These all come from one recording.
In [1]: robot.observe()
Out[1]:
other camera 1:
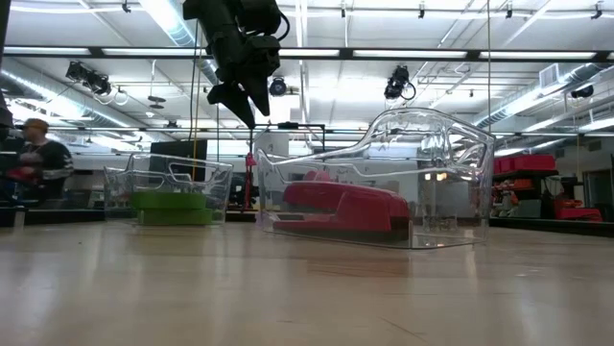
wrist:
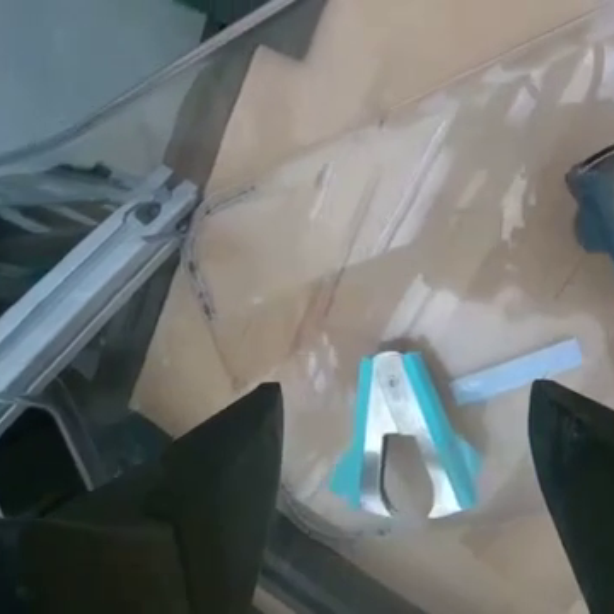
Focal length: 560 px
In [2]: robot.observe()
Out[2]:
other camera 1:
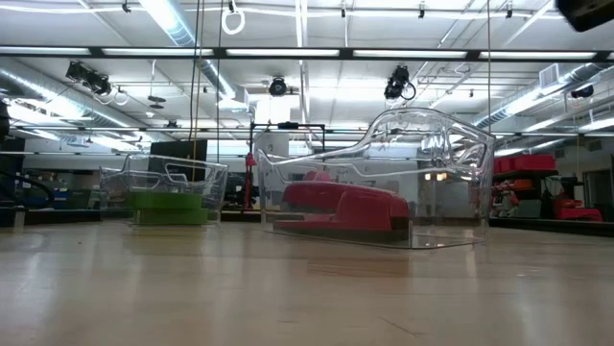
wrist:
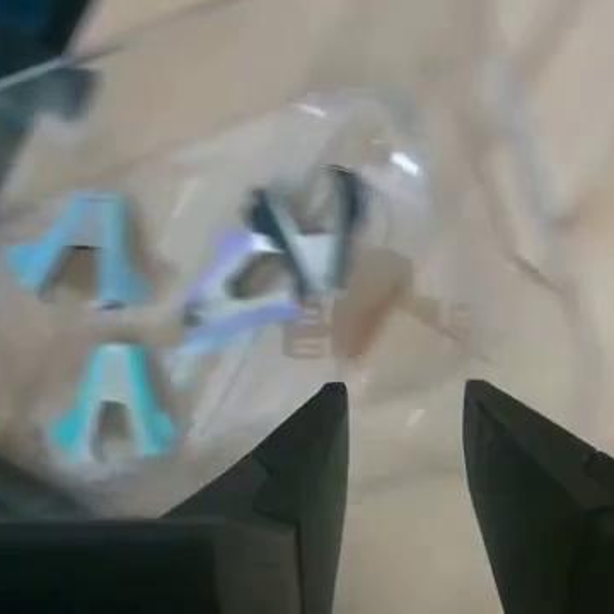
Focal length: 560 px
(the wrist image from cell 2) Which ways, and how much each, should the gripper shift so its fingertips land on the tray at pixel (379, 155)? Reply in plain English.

In gripper coordinates, the offset from the fingertips to the tray at pixel (379, 155) is 0.0 inches left, 1.3 inches up and 6.8 inches forward.

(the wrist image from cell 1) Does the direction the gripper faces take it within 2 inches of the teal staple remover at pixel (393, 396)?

Yes

